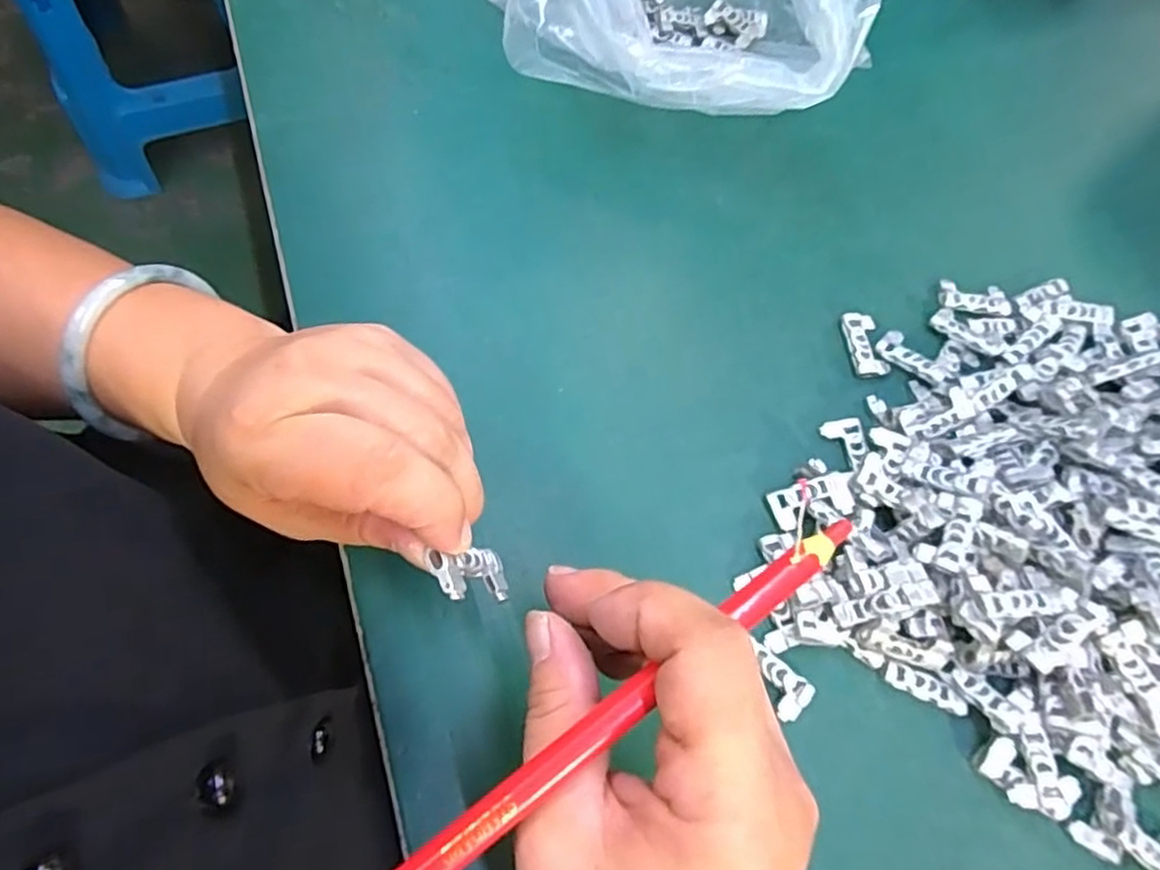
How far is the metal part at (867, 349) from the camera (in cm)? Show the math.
Edges: (850, 312), (875, 378)
True span ≈ 3.3 cm
Span in the image = √((875 − 850)² + (378 − 312)²) = 71 px
Focal length ≈ 690 px
Depth = focal length × true span ÷ span in the image = 690 × 3.3 ÷ 71 = 32.1 cm
